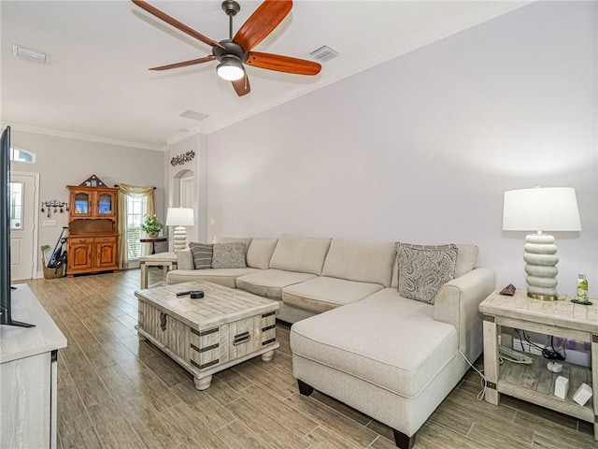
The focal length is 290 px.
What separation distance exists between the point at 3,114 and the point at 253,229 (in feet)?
15.2

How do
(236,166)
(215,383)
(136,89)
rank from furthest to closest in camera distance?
1. (236,166)
2. (136,89)
3. (215,383)

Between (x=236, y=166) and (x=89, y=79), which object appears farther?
(x=236, y=166)

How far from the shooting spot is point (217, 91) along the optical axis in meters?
4.08

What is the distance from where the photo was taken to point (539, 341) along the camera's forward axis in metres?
2.27

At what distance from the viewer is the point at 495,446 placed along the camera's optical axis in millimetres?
1484

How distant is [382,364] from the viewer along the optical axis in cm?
145

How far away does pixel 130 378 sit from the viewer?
2121 mm

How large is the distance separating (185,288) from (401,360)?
215cm

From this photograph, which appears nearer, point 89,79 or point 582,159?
point 582,159

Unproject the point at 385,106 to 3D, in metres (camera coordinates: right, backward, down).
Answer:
(0.94, -3.15, -1.28)

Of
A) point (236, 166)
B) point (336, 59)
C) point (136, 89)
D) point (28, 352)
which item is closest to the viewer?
point (28, 352)

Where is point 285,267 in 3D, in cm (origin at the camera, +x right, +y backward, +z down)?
(-17, -364, 53)

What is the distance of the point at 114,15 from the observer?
8.32 feet

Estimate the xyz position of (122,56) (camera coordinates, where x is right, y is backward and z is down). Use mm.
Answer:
(-1925, -3168, -1833)

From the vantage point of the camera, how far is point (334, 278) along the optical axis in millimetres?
3145

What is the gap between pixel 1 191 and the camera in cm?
120

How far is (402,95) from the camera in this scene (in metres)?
3.02

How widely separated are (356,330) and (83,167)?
6.88 meters

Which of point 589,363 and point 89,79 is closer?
point 589,363

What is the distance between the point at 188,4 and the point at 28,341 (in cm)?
261

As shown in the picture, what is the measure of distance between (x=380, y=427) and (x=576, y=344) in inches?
65.2

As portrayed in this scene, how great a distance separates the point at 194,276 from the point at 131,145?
4.83 m
